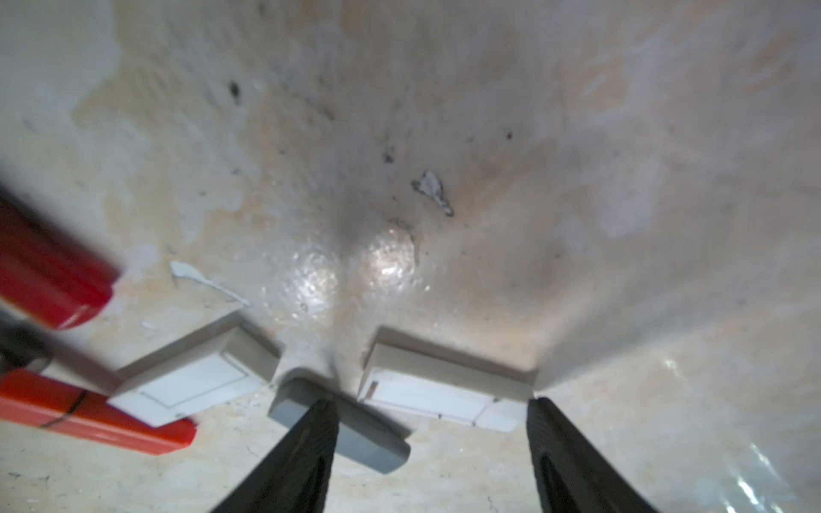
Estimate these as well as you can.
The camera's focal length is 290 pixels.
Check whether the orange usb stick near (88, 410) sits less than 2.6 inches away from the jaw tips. No.
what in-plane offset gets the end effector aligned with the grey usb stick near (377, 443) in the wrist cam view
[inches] The offset is 0.6 inches to the left and 0.8 inches down.
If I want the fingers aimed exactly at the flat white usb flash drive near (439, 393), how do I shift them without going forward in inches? You'd go 0.2 inches to the right and 0.4 inches up.
